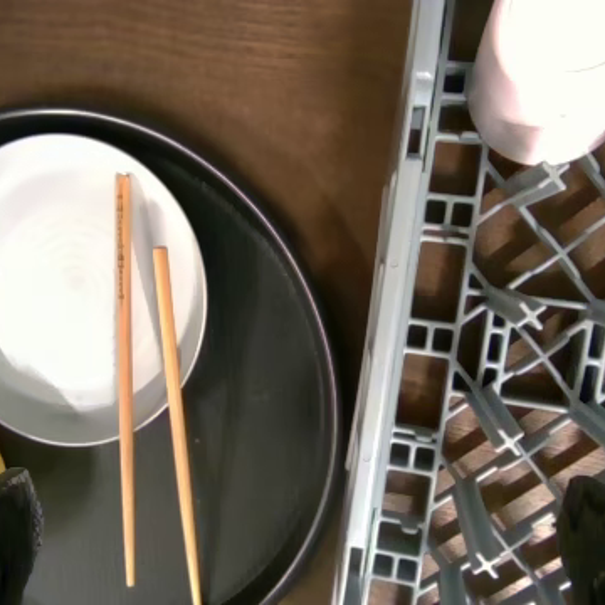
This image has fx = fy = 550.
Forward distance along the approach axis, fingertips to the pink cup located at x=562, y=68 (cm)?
Looks like 13.7 cm.
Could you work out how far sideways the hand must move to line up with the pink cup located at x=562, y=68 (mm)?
Just about 93 mm right.
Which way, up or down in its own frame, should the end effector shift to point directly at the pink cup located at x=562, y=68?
It's up in the gripper's frame.
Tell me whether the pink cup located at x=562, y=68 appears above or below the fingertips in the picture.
The pink cup located at x=562, y=68 appears above the fingertips in the picture.
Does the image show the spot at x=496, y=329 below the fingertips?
No.
